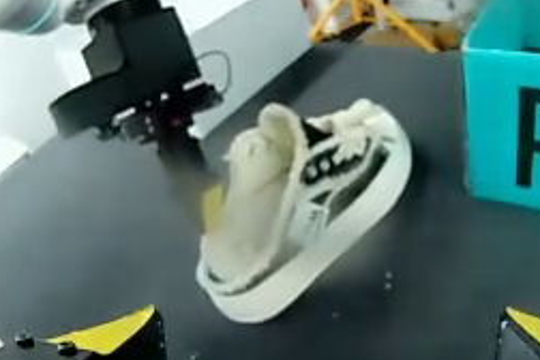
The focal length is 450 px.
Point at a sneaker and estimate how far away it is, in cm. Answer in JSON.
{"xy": [311, 183], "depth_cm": 36.7}
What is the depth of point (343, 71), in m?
0.691
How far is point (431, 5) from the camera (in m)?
2.414
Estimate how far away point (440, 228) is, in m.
0.401
